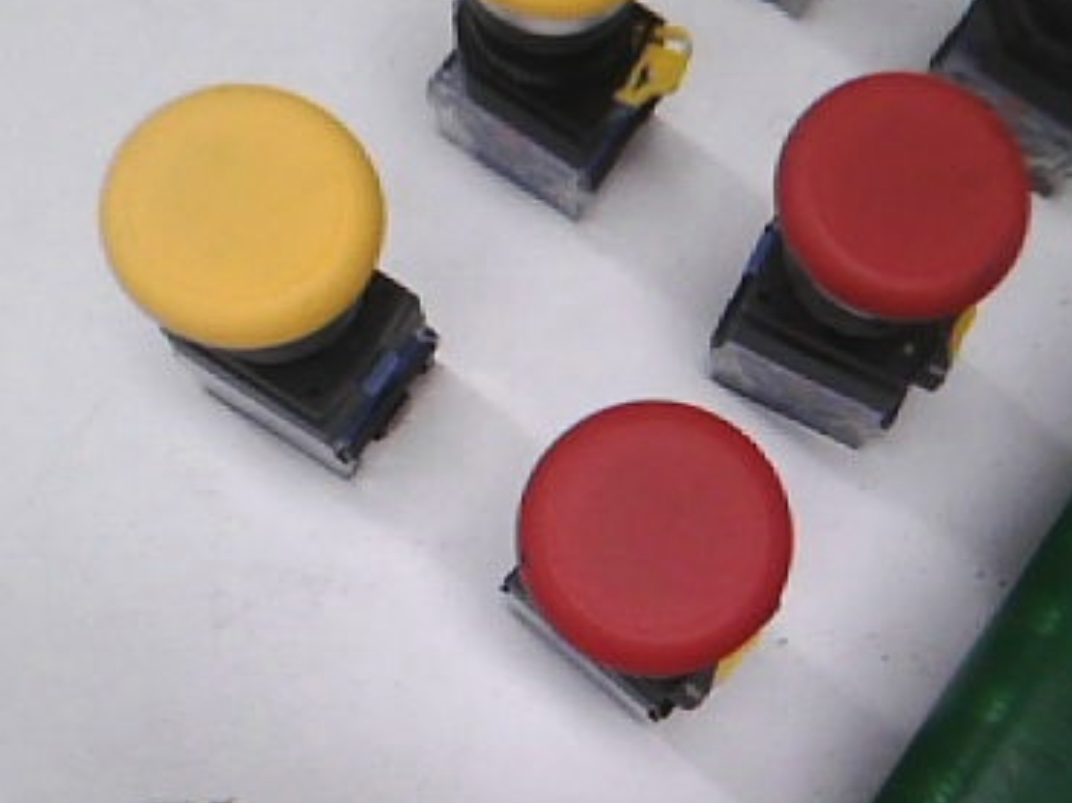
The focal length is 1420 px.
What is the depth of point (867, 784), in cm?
26.4
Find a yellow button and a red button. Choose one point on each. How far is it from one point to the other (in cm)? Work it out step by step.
Yellow button: at (241, 195), depth ≈ 19.8 cm
Red button: at (653, 534), depth ≈ 19.4 cm
Difference across the image ≈ 7.4 cm
Depth difference = 19.8 − 19.4 = 0.4 cm
Distance = √(difference across the image² + depth difference²) = √(7.4² + 0.4²) = 7.4 cm
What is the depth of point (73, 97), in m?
0.276
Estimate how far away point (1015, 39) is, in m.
0.258
